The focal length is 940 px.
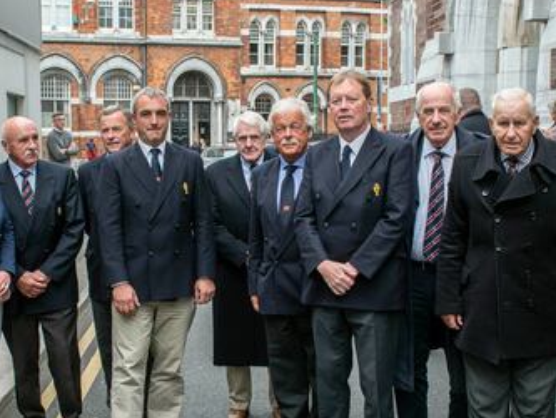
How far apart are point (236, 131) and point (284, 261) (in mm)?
1616

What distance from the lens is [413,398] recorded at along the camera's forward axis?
5.39m

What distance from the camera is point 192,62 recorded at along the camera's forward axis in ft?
173

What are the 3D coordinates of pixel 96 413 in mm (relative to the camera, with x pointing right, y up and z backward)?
(-1287, -1446, -6574)

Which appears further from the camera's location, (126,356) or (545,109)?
(545,109)

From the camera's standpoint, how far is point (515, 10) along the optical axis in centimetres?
1888

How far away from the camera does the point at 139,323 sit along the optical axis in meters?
5.45

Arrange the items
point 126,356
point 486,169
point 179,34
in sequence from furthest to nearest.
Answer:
point 179,34 > point 126,356 > point 486,169

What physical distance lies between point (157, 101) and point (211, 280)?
43.0 inches

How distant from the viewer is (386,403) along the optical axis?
4.90 metres

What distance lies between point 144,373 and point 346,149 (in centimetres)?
178

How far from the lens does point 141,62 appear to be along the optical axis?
51.7m

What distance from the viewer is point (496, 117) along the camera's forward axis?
183 inches

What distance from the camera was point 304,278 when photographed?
5072mm

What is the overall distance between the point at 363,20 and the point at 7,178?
2207 inches

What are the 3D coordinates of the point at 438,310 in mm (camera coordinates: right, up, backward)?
(820, -520, -4880)

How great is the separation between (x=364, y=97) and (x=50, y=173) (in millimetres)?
1977

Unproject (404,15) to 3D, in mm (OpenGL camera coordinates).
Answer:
(3594, 5488, -27140)

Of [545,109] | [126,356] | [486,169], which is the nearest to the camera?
[486,169]

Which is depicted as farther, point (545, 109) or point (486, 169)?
point (545, 109)

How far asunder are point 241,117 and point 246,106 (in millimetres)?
49867

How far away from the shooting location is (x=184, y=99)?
5318 cm

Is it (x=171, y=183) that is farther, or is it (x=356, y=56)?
(x=356, y=56)
